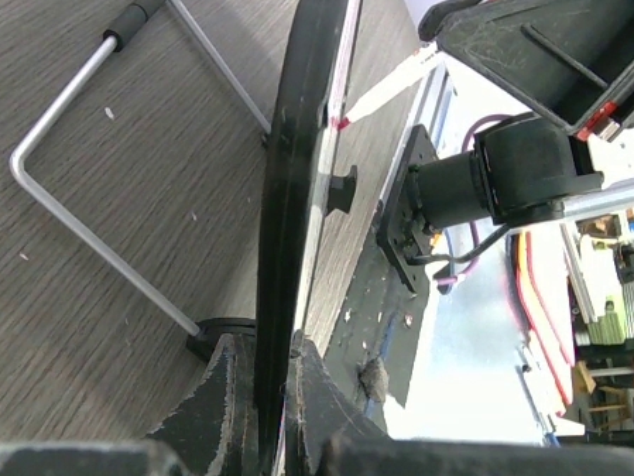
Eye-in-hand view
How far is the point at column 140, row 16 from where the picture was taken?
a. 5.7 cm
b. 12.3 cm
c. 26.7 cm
c. 26.7 cm
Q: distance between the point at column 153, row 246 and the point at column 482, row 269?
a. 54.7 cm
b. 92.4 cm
a. 54.7 cm
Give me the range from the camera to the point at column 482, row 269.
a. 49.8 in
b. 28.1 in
b. 28.1 in
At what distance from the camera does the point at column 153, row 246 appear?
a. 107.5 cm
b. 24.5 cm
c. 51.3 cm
b. 24.5 cm
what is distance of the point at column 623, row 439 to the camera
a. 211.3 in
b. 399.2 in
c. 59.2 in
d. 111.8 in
d. 111.8 in
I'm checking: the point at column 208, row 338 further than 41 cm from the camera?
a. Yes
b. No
b. No
